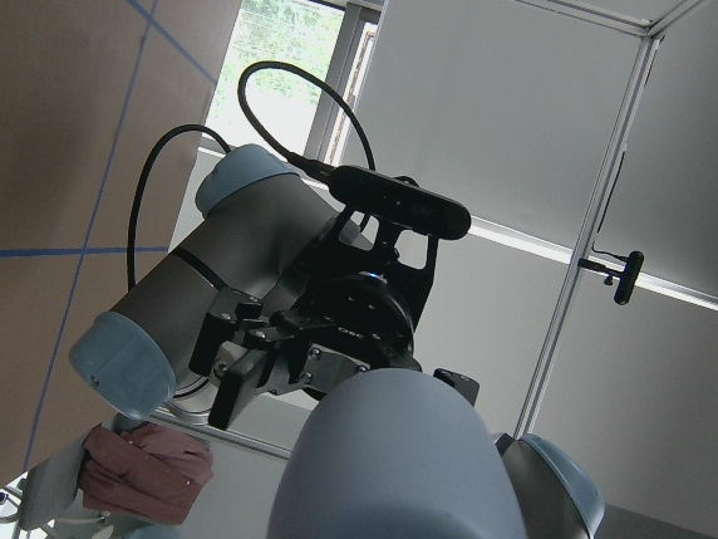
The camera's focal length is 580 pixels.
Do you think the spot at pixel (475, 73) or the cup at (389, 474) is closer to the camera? cup at (389, 474)
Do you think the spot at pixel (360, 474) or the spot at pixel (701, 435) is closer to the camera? spot at pixel (360, 474)
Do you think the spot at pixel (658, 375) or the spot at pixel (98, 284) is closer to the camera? spot at pixel (98, 284)
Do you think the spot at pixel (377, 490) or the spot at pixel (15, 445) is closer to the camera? spot at pixel (377, 490)
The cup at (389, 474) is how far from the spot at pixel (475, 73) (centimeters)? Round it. 235
